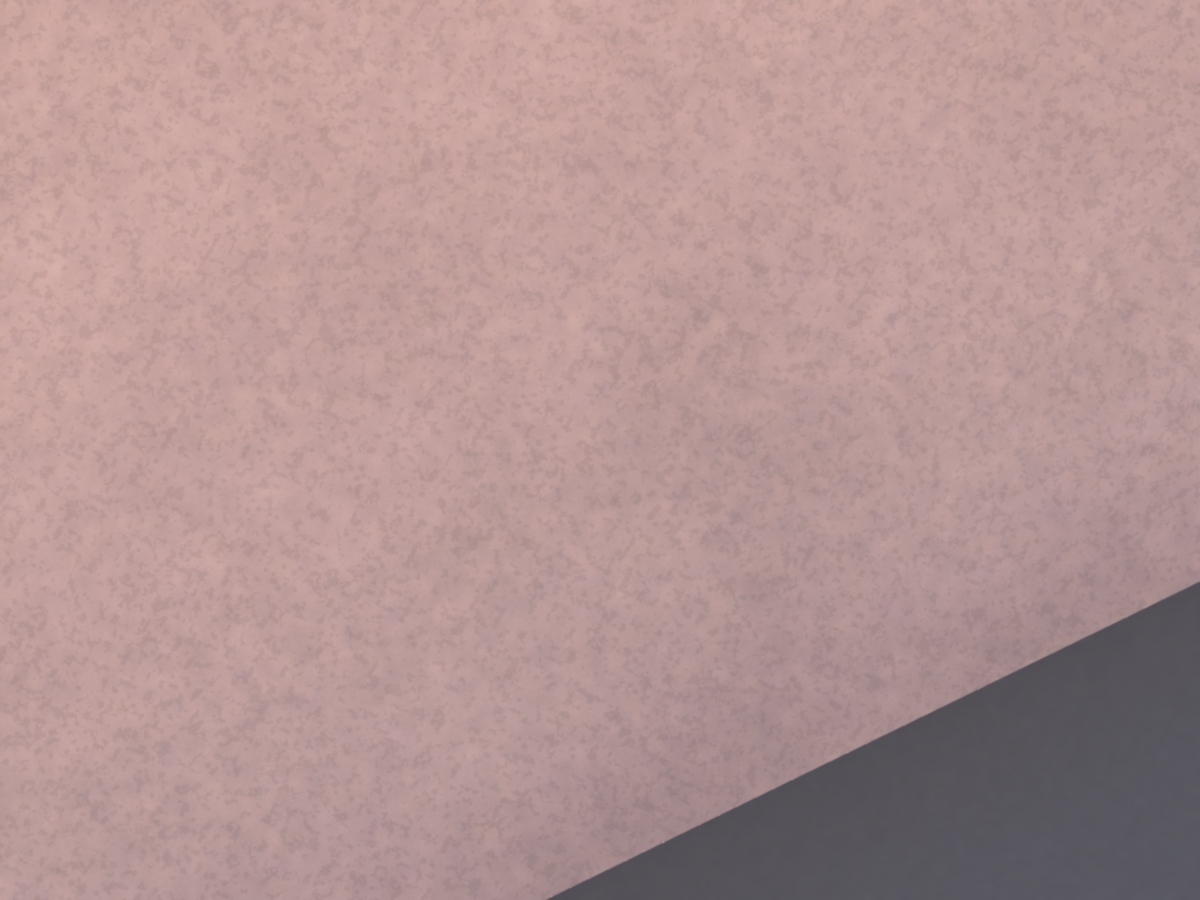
the depth at the spot at (1093, 604)?
roughly 903 millimetres

Let me know whether the spot at (971, 759) is farther from the camera than 370 millimetres.
yes

How far does the camera sit from the spot at (530, 306)?
roughly 869 millimetres

At what distance from the camera does the spot at (1137, 177) appear?
roughly 880 millimetres

Estimate the distance from the camera to the spot at (582, 707).
roughly 893 millimetres

What's the z-distance of the spot at (983, 560) from the camera?
roughly 897 millimetres

Are the camera and the spot at (814, 808) less than 2000 millimetres apart?
yes

Can you measure the spot at (814, 808) to the spot at (582, 707)?
roughly 45 millimetres

